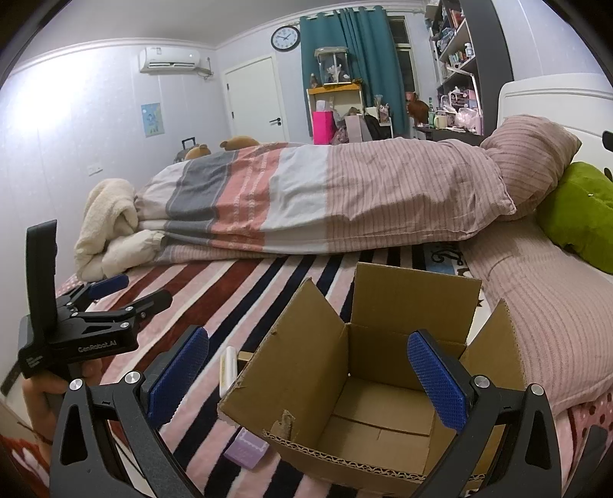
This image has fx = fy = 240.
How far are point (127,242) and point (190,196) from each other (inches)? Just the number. 10.6
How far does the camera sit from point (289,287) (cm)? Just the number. 50.4
